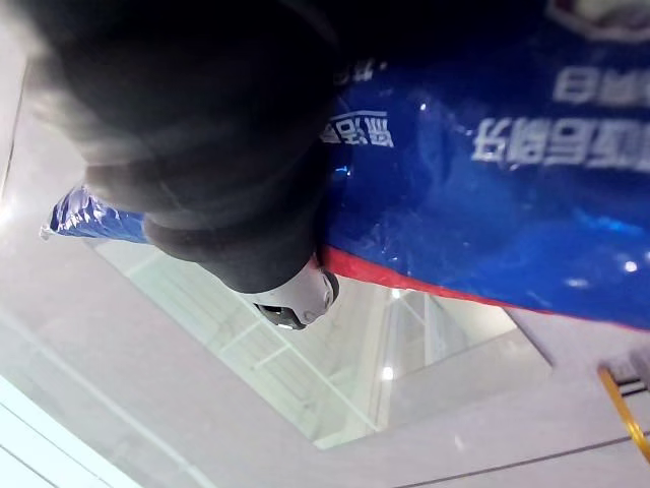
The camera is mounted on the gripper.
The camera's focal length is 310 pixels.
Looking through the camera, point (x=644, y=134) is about 36 mm away.
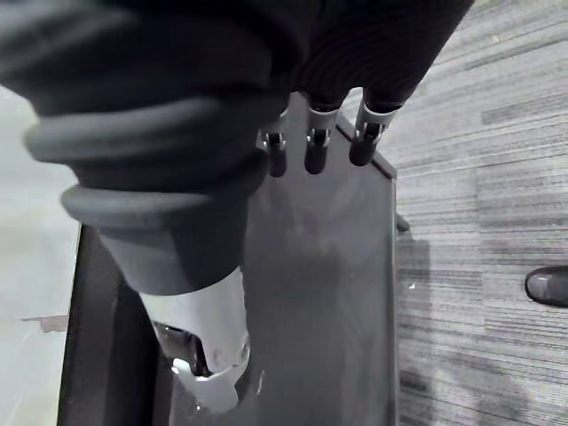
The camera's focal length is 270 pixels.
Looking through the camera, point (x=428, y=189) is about 628 mm away.
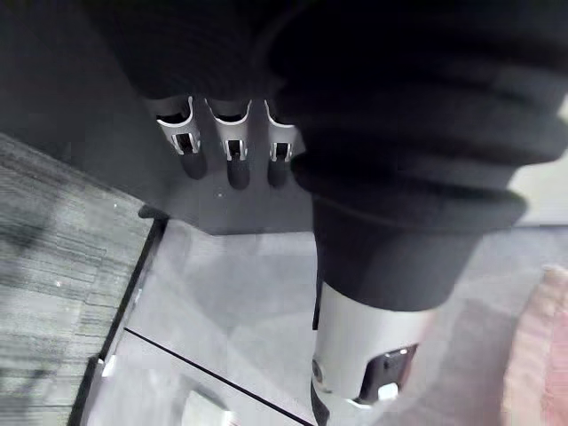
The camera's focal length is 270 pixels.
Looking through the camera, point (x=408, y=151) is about 62 mm away.
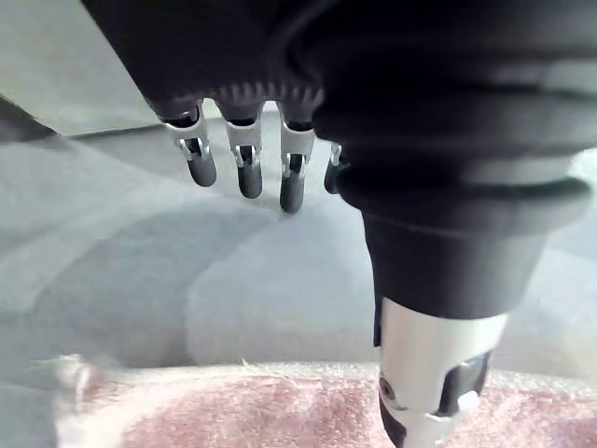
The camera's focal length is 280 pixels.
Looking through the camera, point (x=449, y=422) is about 76 mm away.
